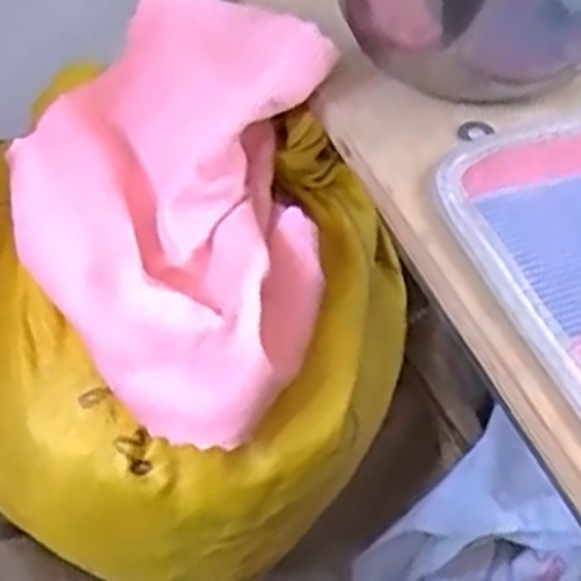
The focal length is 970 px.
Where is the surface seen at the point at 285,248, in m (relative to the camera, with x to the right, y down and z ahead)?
(-0.003, -0.022, 0.497)

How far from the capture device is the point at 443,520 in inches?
21.46

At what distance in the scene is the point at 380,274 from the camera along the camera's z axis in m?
0.543

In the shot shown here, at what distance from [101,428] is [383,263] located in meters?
0.185

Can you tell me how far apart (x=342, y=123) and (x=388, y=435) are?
0.199 m

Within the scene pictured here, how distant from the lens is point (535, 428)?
1.230 ft

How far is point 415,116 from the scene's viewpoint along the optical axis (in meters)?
0.503

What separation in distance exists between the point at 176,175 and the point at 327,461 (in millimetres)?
164

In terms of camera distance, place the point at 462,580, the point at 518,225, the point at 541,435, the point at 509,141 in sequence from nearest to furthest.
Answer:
the point at 541,435, the point at 518,225, the point at 509,141, the point at 462,580

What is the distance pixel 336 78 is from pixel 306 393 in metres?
0.176

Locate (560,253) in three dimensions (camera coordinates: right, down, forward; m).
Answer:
(0.118, -0.016, 0.425)

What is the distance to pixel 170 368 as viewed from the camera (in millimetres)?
457

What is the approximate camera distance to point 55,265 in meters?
0.480

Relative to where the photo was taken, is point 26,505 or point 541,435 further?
point 26,505

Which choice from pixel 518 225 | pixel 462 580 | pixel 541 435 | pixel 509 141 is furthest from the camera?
pixel 462 580

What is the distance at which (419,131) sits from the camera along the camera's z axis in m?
0.495

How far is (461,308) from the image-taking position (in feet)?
1.368

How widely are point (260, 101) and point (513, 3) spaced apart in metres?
0.137

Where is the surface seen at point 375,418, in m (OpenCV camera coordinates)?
(0.045, 0.069, 0.525)

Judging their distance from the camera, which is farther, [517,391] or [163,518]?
[163,518]

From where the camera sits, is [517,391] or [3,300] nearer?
[517,391]

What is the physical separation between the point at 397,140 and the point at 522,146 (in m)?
0.062

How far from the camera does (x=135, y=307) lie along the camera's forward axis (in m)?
0.467
